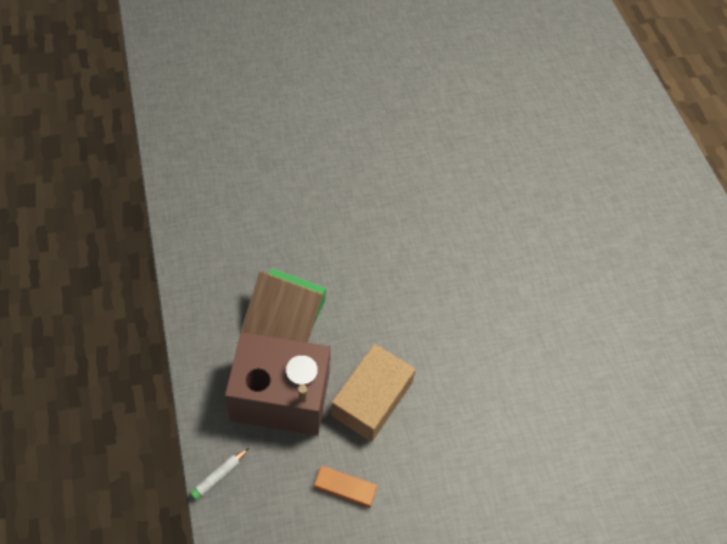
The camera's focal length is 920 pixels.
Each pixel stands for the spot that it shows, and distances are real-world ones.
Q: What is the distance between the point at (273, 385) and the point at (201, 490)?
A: Around 5.8 inches.
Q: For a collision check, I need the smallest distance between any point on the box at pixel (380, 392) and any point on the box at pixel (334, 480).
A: Around 2.0 inches.
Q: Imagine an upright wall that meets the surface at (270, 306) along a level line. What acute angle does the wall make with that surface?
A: Around 49 degrees.
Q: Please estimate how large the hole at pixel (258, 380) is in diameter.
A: Around 1.2 inches.
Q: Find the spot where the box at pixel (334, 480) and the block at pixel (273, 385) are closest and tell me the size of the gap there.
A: Around 1.6 inches.
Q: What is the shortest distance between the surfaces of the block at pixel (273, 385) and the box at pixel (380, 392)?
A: Around 0.4 inches.
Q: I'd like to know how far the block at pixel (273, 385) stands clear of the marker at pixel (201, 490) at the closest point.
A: Around 1.2 inches.
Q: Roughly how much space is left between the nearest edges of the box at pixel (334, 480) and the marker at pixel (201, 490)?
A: Around 3.5 inches.
